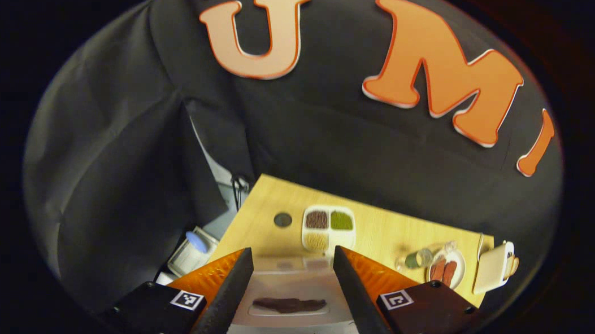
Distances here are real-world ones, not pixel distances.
dist the spot at pixel (x=161, y=222) to the spot at pixel (x=409, y=71): 1.038 m.
the spot at pixel (x=198, y=281) / the spot at pixel (x=158, y=105) distance: 0.665 m.
camera distance difference the spot at pixel (x=161, y=222) vs the spot at pixel (x=158, y=105): 0.166 m.
d(the spot at pixel (x=272, y=203), the spot at pixel (x=361, y=194)): 0.312 m.
camera range gap the spot at pixel (x=361, y=194) over the spot at pixel (x=198, y=281): 0.527 m.
the spot at pixel (x=272, y=203) depth estimate: 0.583 m.
viewer distance to the spot at pixel (x=409, y=71): 0.236 m.
the spot at pixel (x=281, y=168) depth from viewpoint: 0.712 m.
